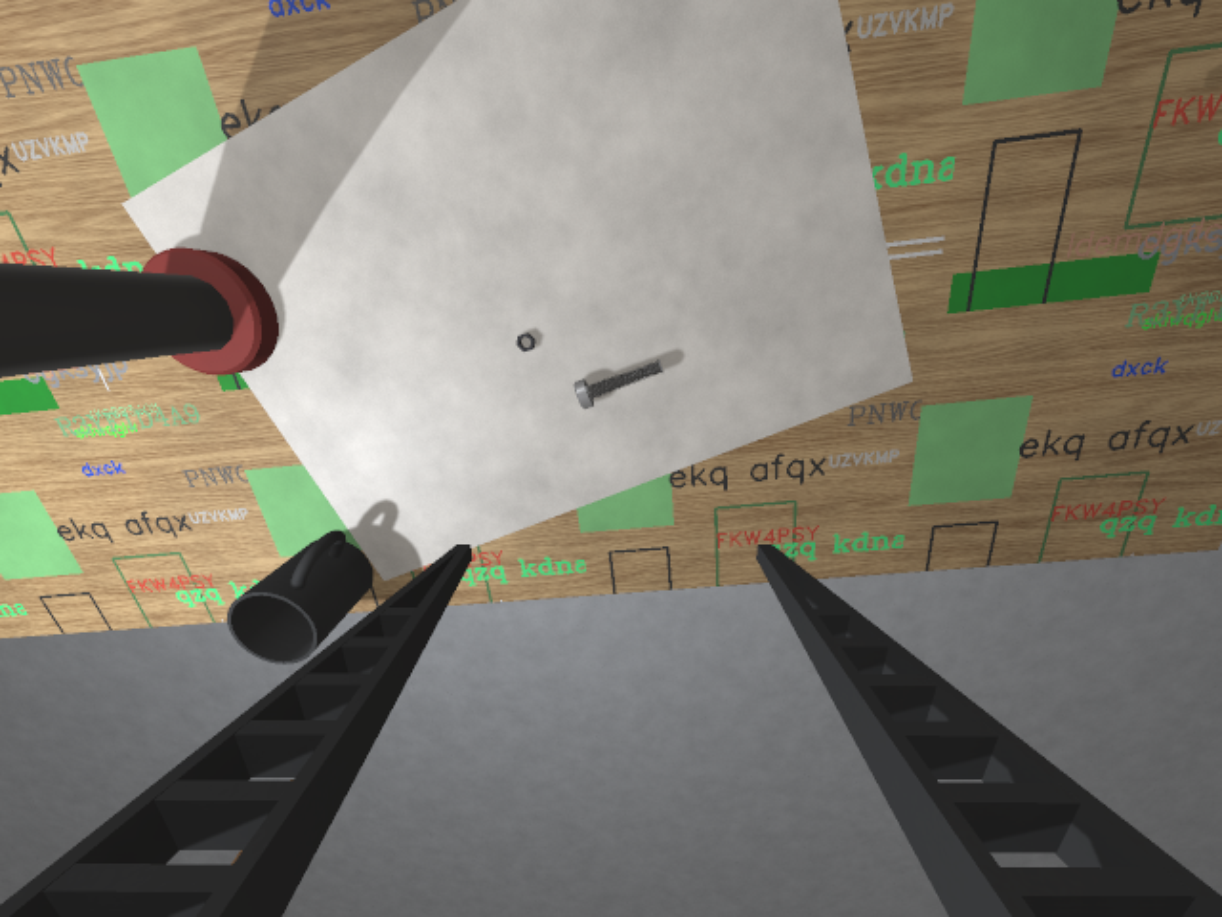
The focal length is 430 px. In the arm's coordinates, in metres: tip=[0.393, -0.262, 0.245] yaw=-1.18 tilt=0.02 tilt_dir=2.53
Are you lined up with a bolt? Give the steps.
Bolt: at (613, 383)
Spot straight below the gripper: (619, 392)
Gap right in the image ≈ -0.003 m
Gap up in the image ≈ 0.010 m
Image right, in the arm's axes = (cos(yaw), sin(yaw)) = (cos(-1.18), sin(-1.18)) = (0.381, -0.925)
Image up, in the arm's axes = (-sin(yaw), cos(yaw)) = (0.925, 0.381)
Move = gap right × image right + gap up × image up = -0.003 × (0.381, -0.925) + 0.010 × (0.925, 0.381) = (0.008, 0.007) m
Goal = tip + move = (0.393, -0.262) + (0.008, 0.007) = (0.401, -0.255) m
Distance to move = √(0.008² + 0.007²) = 0.011 m
Lined up (within 0.02 m)? 0.011 < 0.02, so yes
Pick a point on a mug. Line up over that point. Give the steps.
Mug: at (312, 595)
Spot straight below the gripper: (619, 392)
Gap right in the image ≈ -0.243 m
Gap up in the image ≈ -0.150 m
Image right, in the arm's axes = (cos(yaw), sin(yaw)) = (cos(-1.18), sin(-1.18)) = (0.381, -0.925)
Image up, in the arm's axes = (-sin(yaw), cos(yaw)) = (0.925, 0.381)
Move = gap right × image right + gap up × image up = -0.243 × (0.381, -0.925) + (-0.150) × (0.925, 0.381) = (-0.231, 0.168) m
Goal = tip + move = (0.393, -0.262) + (-0.231, 0.168) = (0.162, -0.094) m
Distance to move = √((-0.231)² + 0.168²) = 0.286 m
Lined up before the move (within 0.02 m)? 0.286 ≥ 0.02, so no
